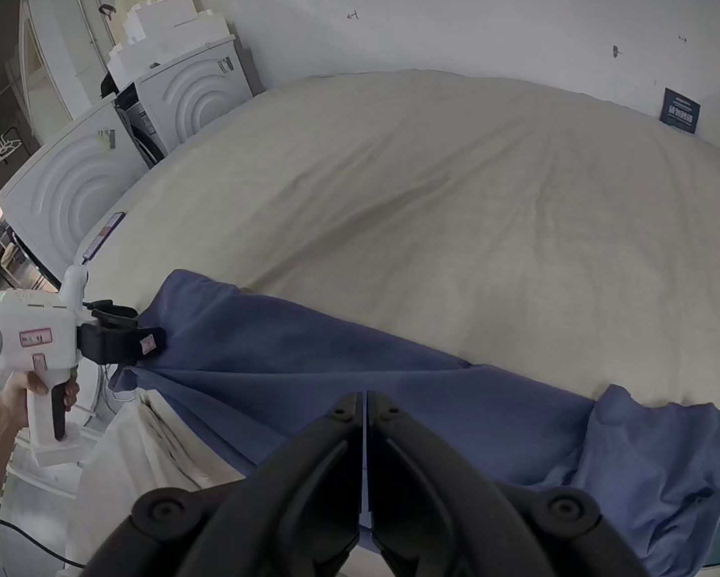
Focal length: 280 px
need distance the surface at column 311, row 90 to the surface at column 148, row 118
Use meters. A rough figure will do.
0.67

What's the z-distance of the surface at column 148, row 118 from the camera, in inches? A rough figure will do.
30

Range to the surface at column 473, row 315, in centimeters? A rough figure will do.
23

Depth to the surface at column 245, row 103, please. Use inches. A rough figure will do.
37

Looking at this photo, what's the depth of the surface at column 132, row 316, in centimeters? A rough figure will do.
29

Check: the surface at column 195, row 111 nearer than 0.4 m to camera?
nope

